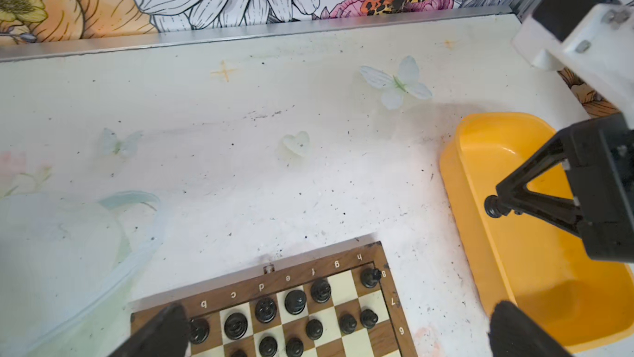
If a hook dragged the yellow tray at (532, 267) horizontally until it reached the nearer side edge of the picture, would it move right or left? right
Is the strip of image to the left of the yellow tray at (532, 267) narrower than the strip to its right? no
